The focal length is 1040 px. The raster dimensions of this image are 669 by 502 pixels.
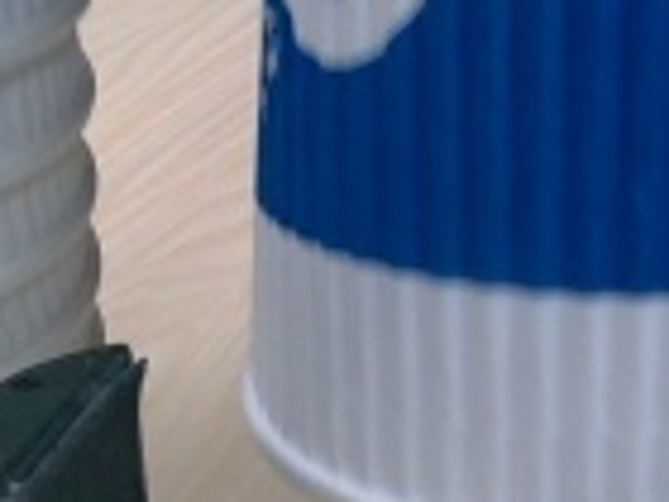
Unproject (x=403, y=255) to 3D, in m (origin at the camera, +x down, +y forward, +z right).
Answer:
(0.000, 0.085, 0.006)

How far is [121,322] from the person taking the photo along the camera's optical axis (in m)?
0.311

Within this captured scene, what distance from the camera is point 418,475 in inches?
3.49

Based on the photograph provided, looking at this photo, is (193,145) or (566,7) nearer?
(566,7)

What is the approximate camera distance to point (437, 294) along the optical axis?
8.4 cm

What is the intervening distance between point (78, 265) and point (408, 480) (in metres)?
0.080

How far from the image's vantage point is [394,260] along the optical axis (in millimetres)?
85

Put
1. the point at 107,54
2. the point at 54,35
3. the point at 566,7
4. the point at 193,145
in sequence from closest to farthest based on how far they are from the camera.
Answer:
the point at 566,7, the point at 54,35, the point at 193,145, the point at 107,54

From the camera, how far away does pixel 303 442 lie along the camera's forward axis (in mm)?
96

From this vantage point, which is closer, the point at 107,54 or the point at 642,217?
the point at 642,217

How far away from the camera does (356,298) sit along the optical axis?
0.089m

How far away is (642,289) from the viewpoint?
79mm

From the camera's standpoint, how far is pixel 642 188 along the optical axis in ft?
0.254

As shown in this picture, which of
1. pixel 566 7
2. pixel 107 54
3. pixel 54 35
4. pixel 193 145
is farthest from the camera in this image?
pixel 107 54

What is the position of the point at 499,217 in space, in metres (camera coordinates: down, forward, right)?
(-0.003, 0.080, 0.013)

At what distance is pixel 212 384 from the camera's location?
29.0 centimetres

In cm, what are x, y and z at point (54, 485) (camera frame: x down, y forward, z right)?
(1.7, 7.7, -2.0)

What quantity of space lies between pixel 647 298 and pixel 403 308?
2.0 centimetres

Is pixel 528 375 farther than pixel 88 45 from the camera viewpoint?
No

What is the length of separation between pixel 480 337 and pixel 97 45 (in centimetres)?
43.1
